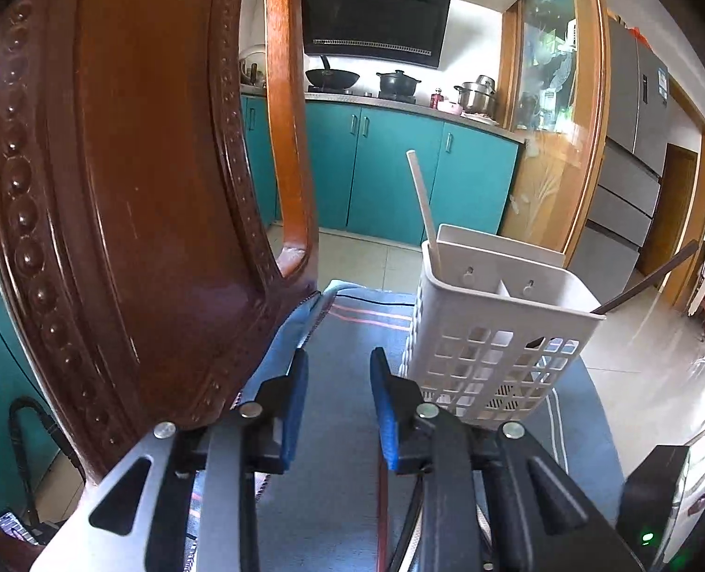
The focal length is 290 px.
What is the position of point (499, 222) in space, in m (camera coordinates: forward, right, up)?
(1.448, 0.840, 0.360)

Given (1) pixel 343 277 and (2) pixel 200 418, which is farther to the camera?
(1) pixel 343 277

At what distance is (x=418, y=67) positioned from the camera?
1437mm

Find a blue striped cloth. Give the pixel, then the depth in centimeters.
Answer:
(340, 330), 34.4 centimeters

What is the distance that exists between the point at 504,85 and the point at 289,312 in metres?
2.027

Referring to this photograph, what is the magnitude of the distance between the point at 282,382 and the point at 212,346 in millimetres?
102

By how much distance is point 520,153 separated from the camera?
1.250 meters

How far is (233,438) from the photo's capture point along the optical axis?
61mm

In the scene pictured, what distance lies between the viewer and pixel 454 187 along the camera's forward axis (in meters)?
1.401

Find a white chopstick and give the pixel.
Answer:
(424, 209)

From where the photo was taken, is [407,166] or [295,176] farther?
[407,166]

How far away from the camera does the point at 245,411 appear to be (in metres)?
0.074

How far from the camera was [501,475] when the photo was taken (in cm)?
5.3

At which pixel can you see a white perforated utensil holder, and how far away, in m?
(489, 340), 0.190 m

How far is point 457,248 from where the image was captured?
23.5 cm

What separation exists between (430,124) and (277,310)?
137.7 cm

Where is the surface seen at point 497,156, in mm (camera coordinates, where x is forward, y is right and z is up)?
(1256, 769, 675)

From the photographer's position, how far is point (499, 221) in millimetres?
1448

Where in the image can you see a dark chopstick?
[648, 279]

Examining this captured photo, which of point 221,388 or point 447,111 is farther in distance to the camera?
point 447,111

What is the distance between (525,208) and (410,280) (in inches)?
27.14
